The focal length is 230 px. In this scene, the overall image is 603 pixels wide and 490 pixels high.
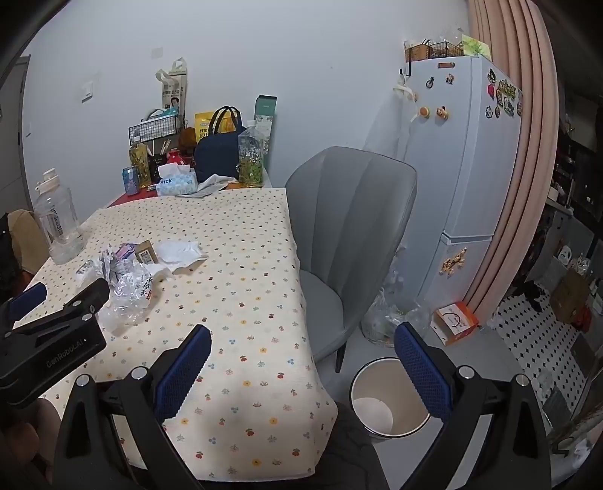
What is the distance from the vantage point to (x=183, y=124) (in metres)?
0.871

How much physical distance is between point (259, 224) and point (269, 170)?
0.723m

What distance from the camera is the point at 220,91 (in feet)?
2.764

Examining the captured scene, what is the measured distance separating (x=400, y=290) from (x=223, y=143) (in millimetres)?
1138

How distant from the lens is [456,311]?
113.0cm

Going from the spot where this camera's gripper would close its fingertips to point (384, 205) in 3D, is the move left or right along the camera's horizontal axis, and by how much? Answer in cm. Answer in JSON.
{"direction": "right", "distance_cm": 21.9}

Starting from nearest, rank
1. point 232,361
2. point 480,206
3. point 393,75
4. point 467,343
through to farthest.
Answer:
point 232,361
point 480,206
point 393,75
point 467,343

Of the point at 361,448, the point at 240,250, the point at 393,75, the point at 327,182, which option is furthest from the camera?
the point at 393,75

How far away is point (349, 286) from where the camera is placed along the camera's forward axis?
2.250ft

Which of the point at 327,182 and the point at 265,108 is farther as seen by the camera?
the point at 265,108

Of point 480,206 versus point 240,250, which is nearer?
point 240,250

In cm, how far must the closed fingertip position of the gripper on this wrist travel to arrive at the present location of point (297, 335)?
15.6

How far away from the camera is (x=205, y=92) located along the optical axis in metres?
0.827

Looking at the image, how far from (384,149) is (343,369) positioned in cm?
114.5

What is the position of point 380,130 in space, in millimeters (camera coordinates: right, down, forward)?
(427, -690, 1060)

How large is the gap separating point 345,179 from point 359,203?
0.103 m

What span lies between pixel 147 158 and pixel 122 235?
548mm

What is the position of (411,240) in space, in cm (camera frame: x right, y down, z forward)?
(58.9, -9.6, 114.0)

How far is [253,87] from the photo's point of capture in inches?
34.09

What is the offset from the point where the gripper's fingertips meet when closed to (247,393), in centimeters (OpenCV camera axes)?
(-5.5, 10.1, 7.3)

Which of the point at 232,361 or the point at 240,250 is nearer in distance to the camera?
the point at 232,361

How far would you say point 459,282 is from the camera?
1.089 m

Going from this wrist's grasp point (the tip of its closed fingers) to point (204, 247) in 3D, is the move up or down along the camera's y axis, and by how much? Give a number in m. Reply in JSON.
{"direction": "up", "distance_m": 0.058}

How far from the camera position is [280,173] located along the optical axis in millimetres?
1148

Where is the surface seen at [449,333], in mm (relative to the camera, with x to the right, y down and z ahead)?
(818, 414, 1037)

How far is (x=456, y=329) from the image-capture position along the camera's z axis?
102.2 cm

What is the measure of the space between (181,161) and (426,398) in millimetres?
913
